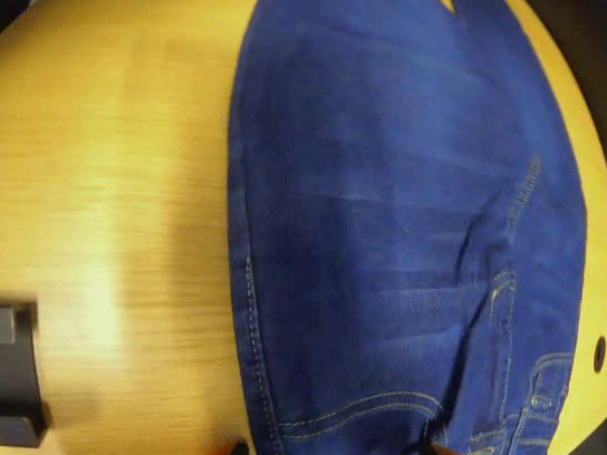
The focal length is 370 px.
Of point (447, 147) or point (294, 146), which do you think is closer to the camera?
point (294, 146)

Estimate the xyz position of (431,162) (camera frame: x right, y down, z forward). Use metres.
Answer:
(0.065, -0.041, 0.178)

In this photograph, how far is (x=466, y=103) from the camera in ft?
0.701

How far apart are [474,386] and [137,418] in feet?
0.529

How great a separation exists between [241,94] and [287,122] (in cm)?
2.4

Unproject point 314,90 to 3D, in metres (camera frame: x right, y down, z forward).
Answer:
(0.004, -0.073, 0.155)

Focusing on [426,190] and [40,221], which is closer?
[40,221]

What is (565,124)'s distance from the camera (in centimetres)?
34.2

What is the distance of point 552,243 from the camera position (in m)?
0.244

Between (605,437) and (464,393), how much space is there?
1.750ft

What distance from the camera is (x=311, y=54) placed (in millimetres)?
161

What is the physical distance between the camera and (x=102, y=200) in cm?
11.0

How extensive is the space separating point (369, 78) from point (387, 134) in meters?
0.039

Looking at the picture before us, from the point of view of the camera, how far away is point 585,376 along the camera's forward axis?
10.89 inches

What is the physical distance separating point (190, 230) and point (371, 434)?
11.7cm

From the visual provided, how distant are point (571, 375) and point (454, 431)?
235 mm

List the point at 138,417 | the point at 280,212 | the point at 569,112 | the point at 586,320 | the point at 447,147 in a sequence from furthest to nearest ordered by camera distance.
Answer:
the point at 569,112 → the point at 586,320 → the point at 447,147 → the point at 280,212 → the point at 138,417

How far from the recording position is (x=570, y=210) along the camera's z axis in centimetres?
28.4

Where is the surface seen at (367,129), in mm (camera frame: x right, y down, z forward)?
(29, -54, 163)

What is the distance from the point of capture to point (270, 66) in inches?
5.88

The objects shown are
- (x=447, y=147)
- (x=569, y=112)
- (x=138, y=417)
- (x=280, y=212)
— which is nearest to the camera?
(x=138, y=417)

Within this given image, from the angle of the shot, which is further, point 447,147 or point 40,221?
point 447,147

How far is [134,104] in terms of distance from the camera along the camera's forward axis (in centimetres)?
12.2
